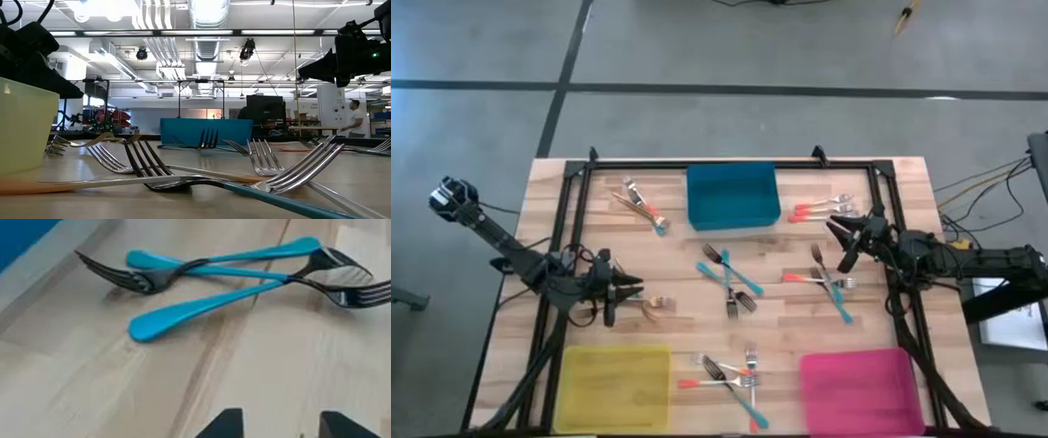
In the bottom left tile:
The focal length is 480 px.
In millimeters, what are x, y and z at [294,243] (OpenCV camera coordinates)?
(82, -70, 384)

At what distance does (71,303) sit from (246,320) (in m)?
0.11

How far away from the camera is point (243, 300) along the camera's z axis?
12.56 inches

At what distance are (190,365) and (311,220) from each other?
0.23 meters

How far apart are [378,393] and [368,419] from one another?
0.080ft

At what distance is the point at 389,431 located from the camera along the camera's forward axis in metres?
0.24

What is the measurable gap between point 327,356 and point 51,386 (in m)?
0.16

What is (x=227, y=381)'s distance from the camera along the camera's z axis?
0.26m

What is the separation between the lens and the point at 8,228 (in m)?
0.30

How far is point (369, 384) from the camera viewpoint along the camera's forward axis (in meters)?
0.27

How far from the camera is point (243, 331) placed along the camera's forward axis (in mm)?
292

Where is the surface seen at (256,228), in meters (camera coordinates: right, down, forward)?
(0.054, -0.085, 0.406)

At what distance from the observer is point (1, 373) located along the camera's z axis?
0.800 ft

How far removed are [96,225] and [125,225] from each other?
0.073ft

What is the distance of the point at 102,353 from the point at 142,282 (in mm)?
68

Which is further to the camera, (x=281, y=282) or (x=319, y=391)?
(x=281, y=282)

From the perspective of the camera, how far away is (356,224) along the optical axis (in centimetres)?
44.0

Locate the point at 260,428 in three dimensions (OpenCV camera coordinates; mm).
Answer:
(32, 50, 232)

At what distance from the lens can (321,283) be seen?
0.33m
